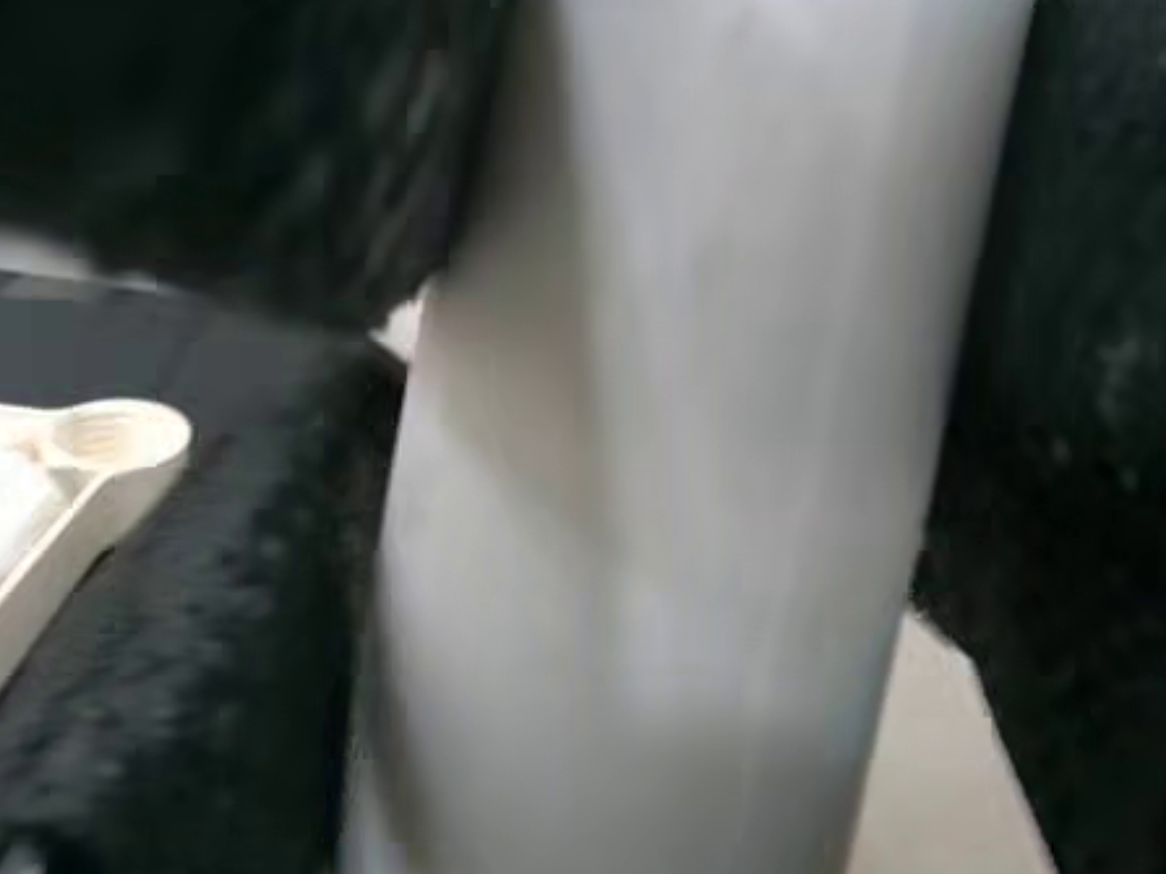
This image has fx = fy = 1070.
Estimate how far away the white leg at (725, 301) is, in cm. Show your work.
Actual size ≈ 2.9 cm
Opposite edges: (467, 256), (952, 341)
Size in the image = √((952 - 467)² + (341 - 256)²) = 492 px
Depth = focal length × actual size / size in the image = 1070 × 2.9 / 492 = 6.3 cm
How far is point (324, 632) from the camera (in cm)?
6.7
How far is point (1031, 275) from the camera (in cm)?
5.5
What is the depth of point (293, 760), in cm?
6.1
